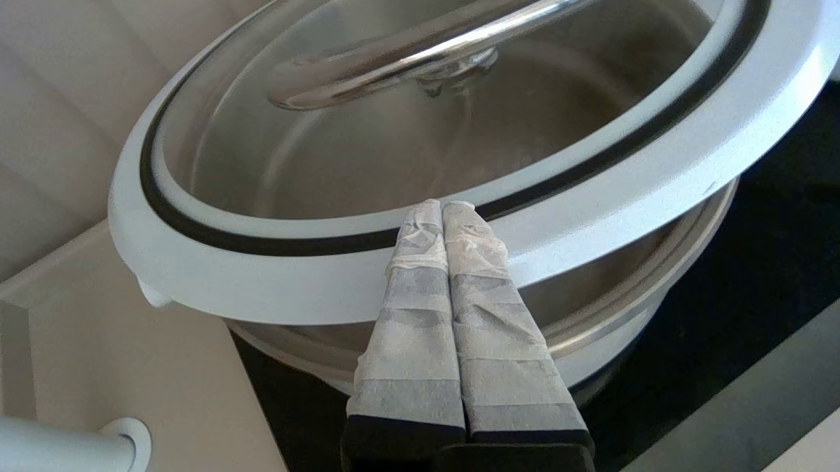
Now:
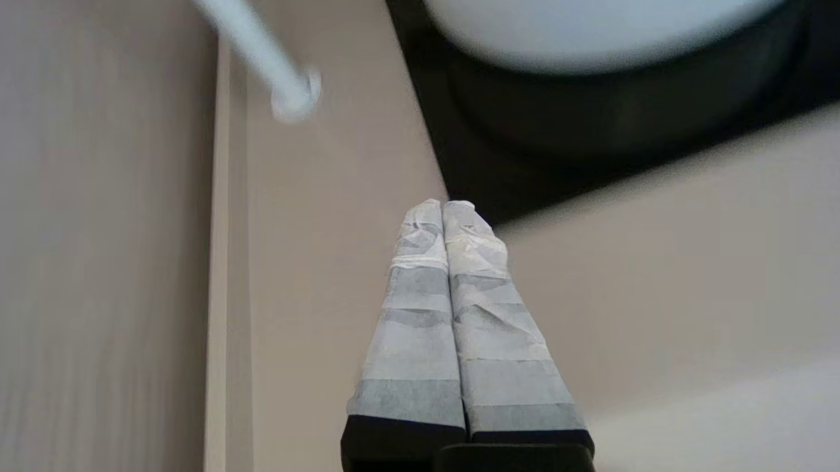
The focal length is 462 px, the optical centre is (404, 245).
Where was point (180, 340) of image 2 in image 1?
out of view
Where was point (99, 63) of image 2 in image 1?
out of view
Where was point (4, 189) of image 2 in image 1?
out of view
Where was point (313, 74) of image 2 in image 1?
[133, 423]
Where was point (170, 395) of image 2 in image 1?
out of view
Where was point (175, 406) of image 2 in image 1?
out of view
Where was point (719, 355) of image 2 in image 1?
out of view
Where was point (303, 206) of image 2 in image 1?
out of view
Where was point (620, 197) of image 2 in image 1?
out of view
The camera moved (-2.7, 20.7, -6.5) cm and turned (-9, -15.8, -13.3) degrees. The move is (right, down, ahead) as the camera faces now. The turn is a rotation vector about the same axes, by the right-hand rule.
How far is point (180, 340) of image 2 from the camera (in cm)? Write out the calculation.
Match in image 1: out of view, so can't triangulate
Depth ≈ 35.4 cm
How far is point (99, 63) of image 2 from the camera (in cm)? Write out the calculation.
Match in image 1: out of view, so can't triangulate
Depth ≈ 36.4 cm
